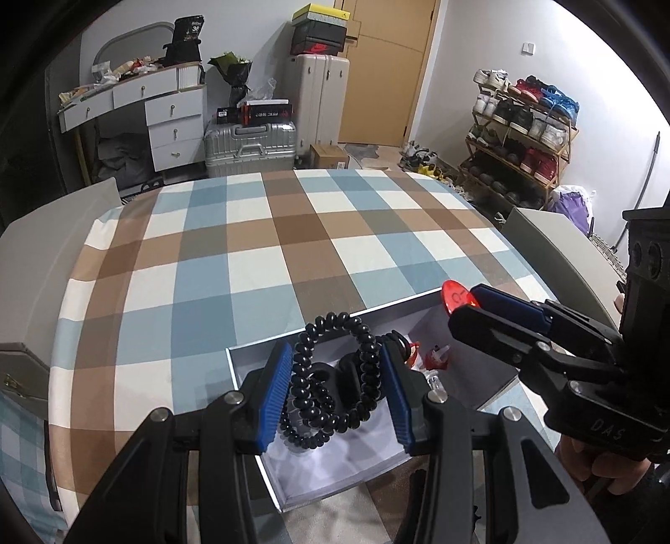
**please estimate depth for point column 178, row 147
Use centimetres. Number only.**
112.5

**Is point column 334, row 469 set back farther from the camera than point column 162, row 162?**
no

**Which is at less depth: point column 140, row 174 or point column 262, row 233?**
point column 262, row 233

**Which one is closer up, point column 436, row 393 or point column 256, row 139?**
point column 436, row 393

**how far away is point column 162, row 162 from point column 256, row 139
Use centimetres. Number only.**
63.7

